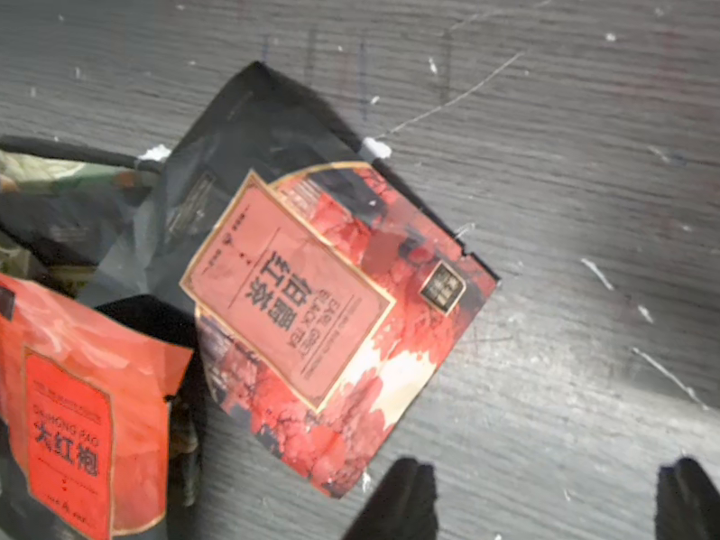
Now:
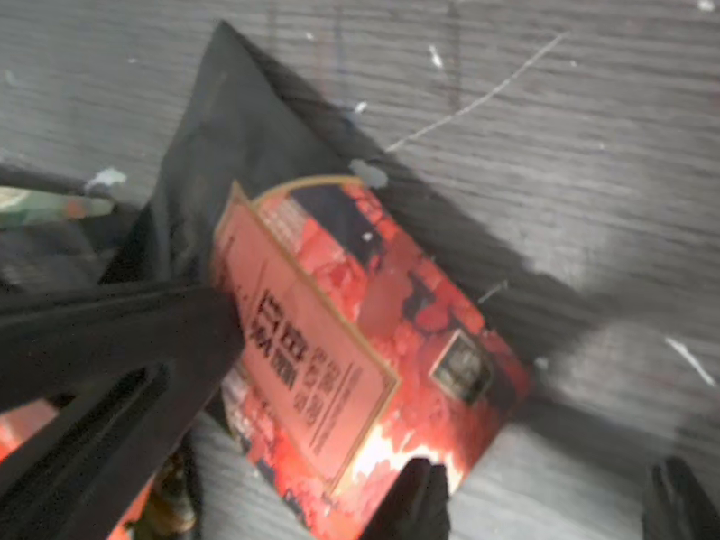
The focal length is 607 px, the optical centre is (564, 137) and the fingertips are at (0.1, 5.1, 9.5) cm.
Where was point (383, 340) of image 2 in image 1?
[382, 274]
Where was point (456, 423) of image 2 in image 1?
[434, 327]
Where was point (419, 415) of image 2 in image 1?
[405, 326]
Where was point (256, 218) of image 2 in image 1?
[272, 197]
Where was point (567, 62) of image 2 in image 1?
[522, 71]
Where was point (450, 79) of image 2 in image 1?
[442, 81]
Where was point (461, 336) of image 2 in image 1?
[443, 263]
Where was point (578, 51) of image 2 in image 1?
[530, 64]
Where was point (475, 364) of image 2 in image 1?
[452, 282]
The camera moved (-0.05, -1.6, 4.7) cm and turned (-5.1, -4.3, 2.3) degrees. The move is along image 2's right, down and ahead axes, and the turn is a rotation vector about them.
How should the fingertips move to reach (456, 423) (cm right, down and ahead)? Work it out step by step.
Same point in image 1: (434, 327)
Lens distortion: small
Without the rotation = (434, 327) rotated by (5.1, 4.3, -2.3) degrees = (490, 271)
Parallax in y = 271 - 423 = -152 px
Pixels from centre = 271 - 137 = 134 px
Depth = (focal length * move down - pixels from centre * move ahead) / parallax = (607 * (-1.6) - 134 * 4.7) / (-152) = (-971.2 - 629.8) / (-152) = -1601 / (-152) = 10.5 cm
Right of the camera: about -1.9 cm
Down from the camera: about 4.6 cm
From the fingertips = (right, down, depth) - fingertips = (-1.9, 4.6, 10.5) - (0.1, 5.1, 9.5) = (-2.0, -0.5, 1.0) cm
Between the fingers? maybe
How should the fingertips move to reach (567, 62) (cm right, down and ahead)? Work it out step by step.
Same point in image 1: (522, 71)
Lens distortion: small
Without the rotation = (522, 71) rotated by (5.1, 4.3, -2.3) degrees = (564, 17)
Parallax in y = 17 - 62 = -45 px
Pixels from centre = 17 - 137 = -120 px
Depth = (focal length * move down - pixels from centre * move ahead) / parallax = (607 * (-1.6) - (-120) * 4.7) / (-45) = (-971.2 - (-564)) / (-45) = -407.2 / (-45) = 9.0 cm
Right of the camera = (x - centre x) * depth / focal length = (567 - 564) * 9.0 / 607 = 0.0 cm
Down from the camera = (y - centre y) * depth / focal length = (62 - 137) * 9.0 / 607 = -1.1 cm
From the fingertips = (right, down, depth) - fingertips = (0.0, -1.1, 9.0) - (0.1, 5.1, 9.5) = (-0.1, -6.2, -0.5) cm
Between the fingers? no
